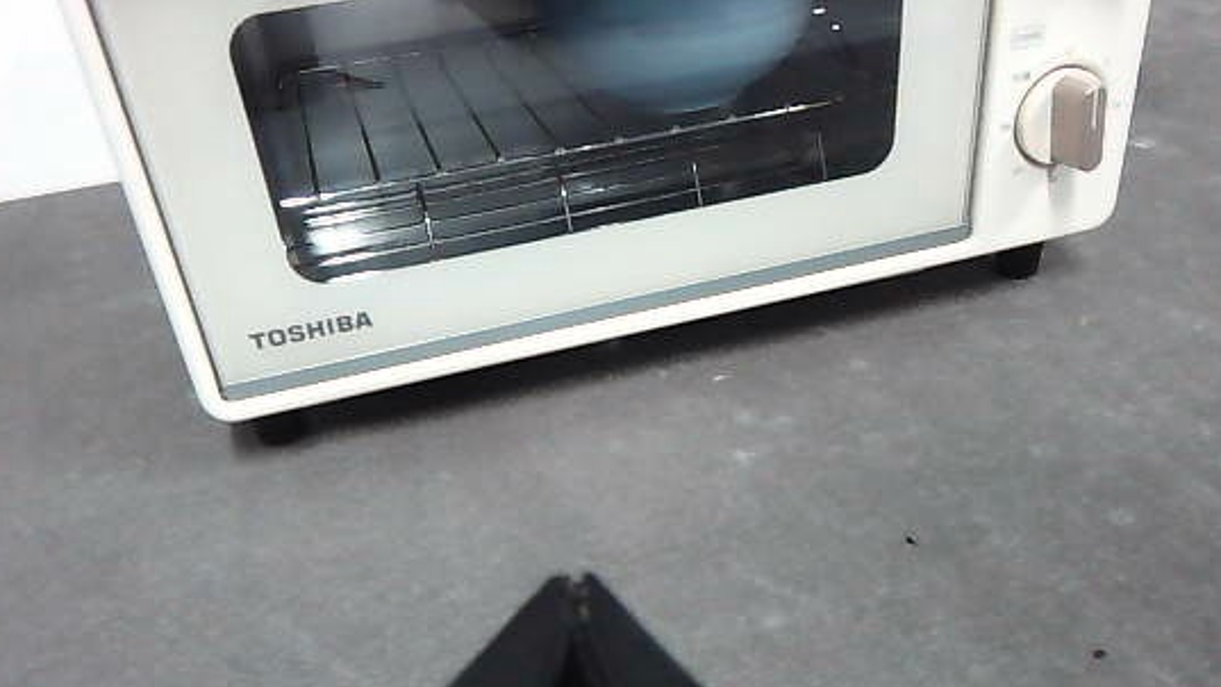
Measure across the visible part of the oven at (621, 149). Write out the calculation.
Physical size: about 36.9 cm
Edges: (114, 149), (1124, 149)
Apparent size = 1124 - 114 = 1010 px
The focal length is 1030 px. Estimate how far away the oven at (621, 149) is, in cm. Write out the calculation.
Distance from the camera = focal length * physical size / apparent size = 1030 * 36.9 / 1010 = 37.6 cm
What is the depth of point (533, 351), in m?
0.389
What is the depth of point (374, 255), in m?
0.358
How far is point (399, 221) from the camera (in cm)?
35.4
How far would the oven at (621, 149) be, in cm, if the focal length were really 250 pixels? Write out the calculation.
Distance from the camera = focal length * physical size / apparent size = 250 * 36.9 / 1010 = 9.1 cm
